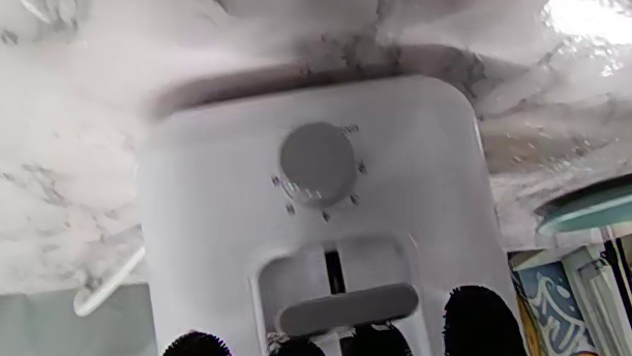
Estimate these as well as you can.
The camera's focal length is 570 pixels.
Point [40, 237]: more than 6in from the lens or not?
Yep.
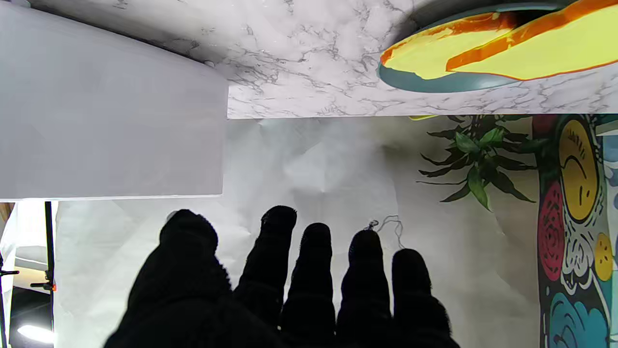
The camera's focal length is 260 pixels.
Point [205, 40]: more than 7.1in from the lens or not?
Yep.
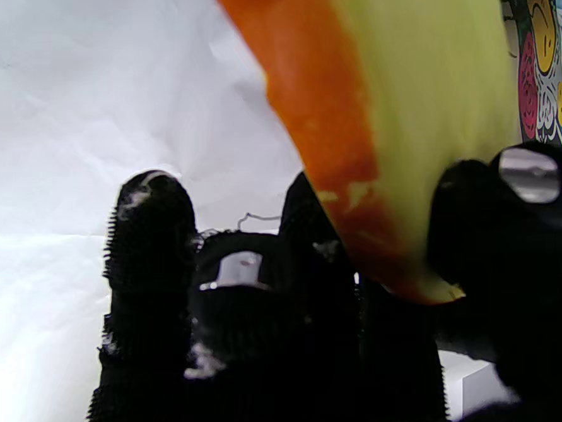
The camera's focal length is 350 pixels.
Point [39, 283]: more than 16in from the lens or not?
Yep.
